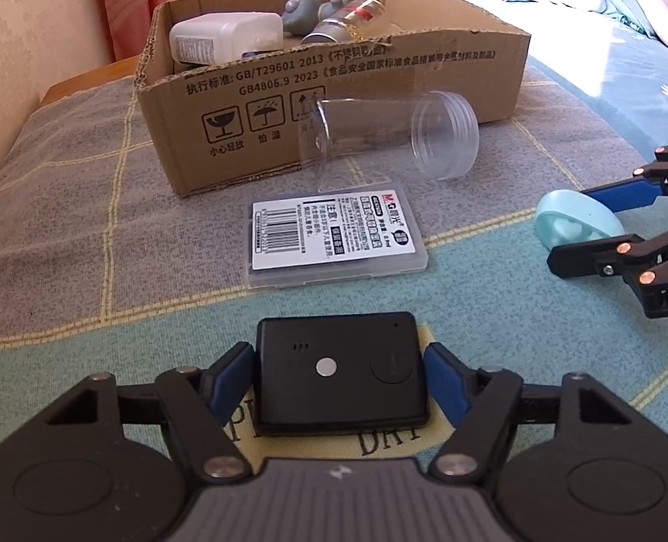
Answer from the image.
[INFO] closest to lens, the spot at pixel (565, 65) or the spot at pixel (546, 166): the spot at pixel (546, 166)
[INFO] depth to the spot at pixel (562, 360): 0.158 m
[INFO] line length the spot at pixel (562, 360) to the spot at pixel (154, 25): 0.357 m
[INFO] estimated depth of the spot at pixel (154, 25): 0.249 m
